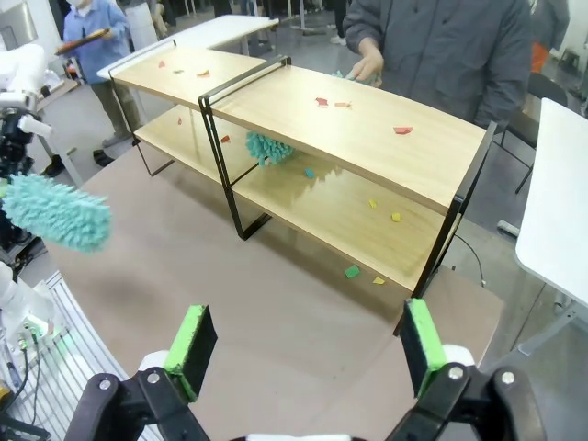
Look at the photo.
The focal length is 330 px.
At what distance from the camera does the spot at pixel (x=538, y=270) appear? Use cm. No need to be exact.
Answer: 62 centimeters
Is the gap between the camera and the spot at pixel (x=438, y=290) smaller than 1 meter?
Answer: yes
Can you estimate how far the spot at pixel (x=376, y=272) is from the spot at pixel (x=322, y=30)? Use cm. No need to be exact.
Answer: 441 centimeters
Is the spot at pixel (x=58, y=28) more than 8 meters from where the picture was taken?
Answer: no
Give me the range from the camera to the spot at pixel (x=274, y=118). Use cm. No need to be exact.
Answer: 46 centimeters
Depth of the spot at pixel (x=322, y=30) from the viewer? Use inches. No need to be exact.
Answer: 156 inches
